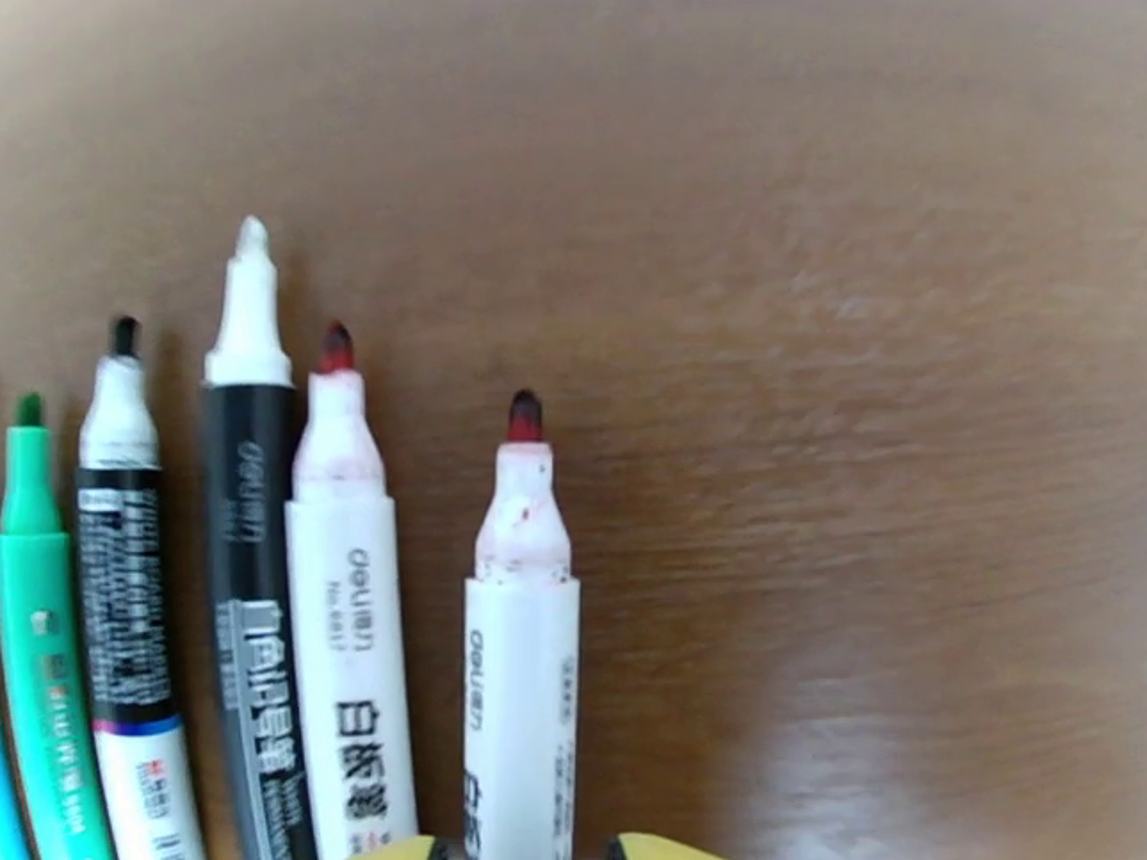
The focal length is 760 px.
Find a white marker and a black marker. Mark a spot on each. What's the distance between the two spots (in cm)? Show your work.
White marker: at (519, 727), depth ≈ 9.3 cm
Black marker: at (253, 636), depth ≈ 10.1 cm
Gap across the image ≈ 3.9 cm
Depth gap = 10.1 - 9.3 = 0.8 cm
Total distance = √(gap across the image² + depth gap²) = √(3.9² + 0.8²) = 4.0 cm
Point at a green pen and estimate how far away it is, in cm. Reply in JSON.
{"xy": [50, 727], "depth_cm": 11.0}
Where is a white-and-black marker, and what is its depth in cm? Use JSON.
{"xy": [134, 636], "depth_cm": 10.5}
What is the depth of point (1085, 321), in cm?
9.7
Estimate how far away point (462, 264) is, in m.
0.111
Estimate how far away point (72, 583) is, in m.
0.117
